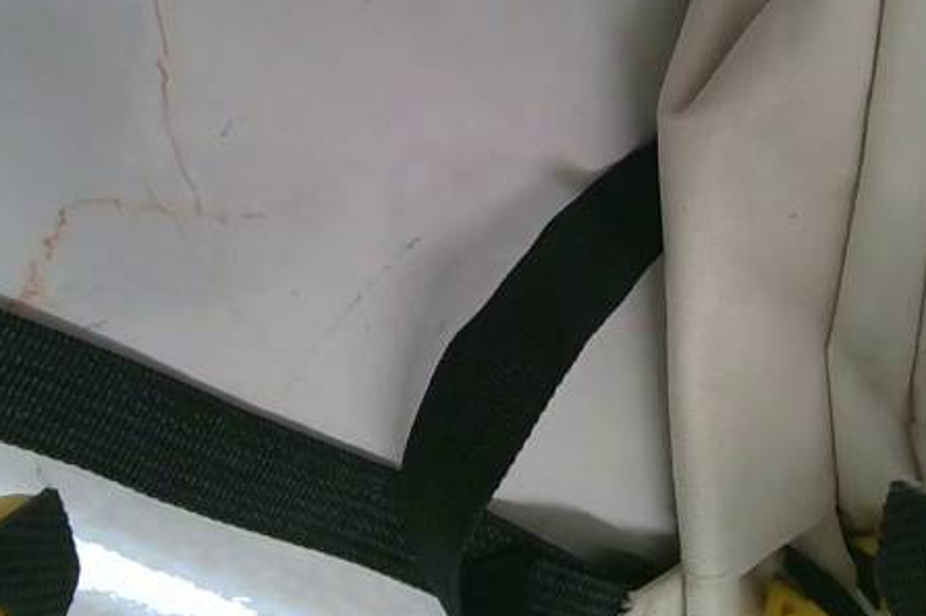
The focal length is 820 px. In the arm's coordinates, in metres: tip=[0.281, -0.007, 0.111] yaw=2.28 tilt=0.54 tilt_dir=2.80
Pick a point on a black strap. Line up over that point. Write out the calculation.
Black strap: at (208, 438)
Where the gripper would land: (269, 321)
Gap right in the image ~ -0.014 m
Gap up in the image ~ -0.025 m
Image right, in the arm's axes = (cos(yaw), sin(yaw)) = (cos(2.28), sin(2.28)) = (-0.651, 0.759)
Image up, in the arm's axes = (-sin(yaw), cos(yaw)) = (-0.759, -0.651)
Move = gap right * image right + gap up * image up = -0.014 * (-0.651, 0.759) + (-0.025) * (-0.759, -0.651) = (0.028, 0.006) m
Goal = tip + move = (0.281, -0.007) + (0.028, 0.006) = (0.309, -0.001) m
Distance to move = sqrt(0.028**2 + 0.006**2) = 0.029 m
Lined up to begin with (within 0.02 m)? 0.029 >= 0.02, so no
